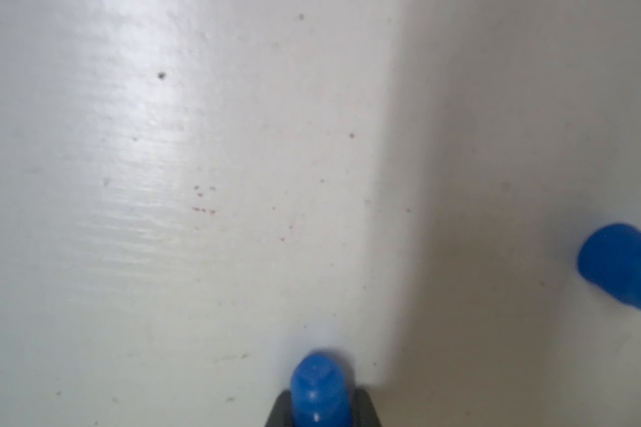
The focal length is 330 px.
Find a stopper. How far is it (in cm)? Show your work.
Position in the image: (320, 413)
Edges: (291, 409), (350, 405)
Apparent size = √((350 - 291)² + (409 - 405)²) = 59 px
True size ≈ 1.5 cm
Depth = focal length × true size / apparent size = 330 × 1.5 / 59 = 8.4 cm
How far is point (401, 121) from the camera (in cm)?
7.1
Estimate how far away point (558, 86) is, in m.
0.07
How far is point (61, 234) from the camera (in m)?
0.08
